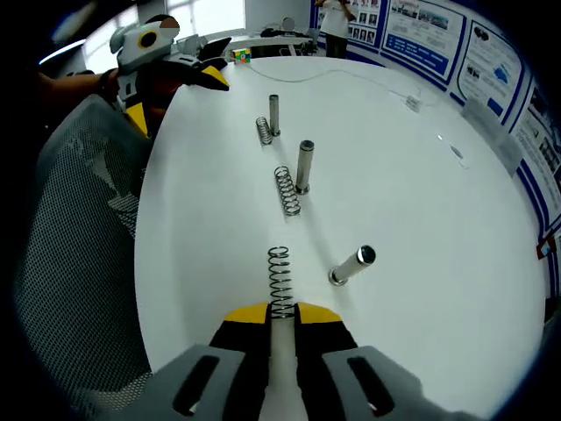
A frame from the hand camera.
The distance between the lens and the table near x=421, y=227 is 16.6 cm.
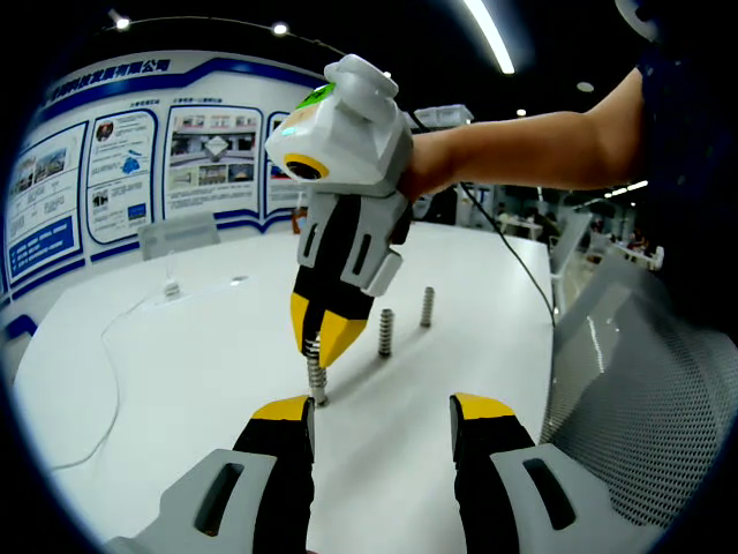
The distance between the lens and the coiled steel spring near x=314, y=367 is 18.2 cm.
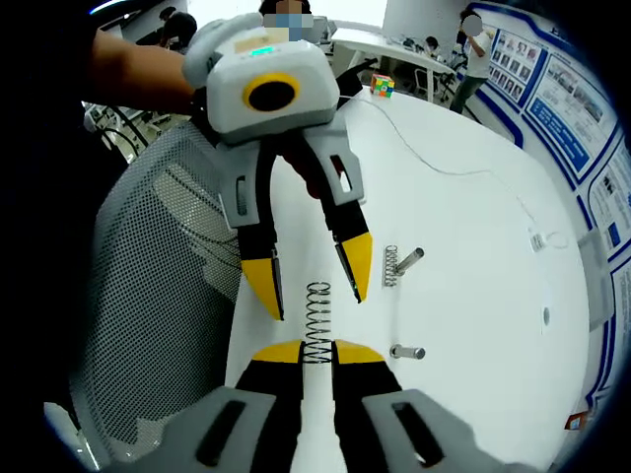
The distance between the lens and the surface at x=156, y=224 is 16.2 cm.
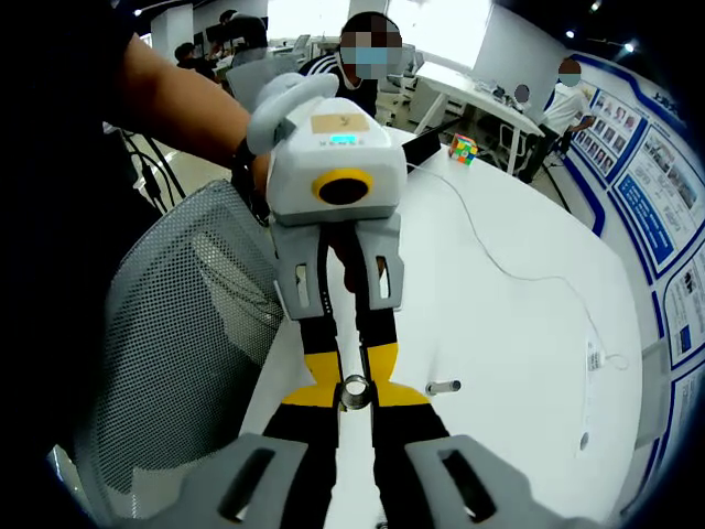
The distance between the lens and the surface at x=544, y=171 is 244.1 cm.
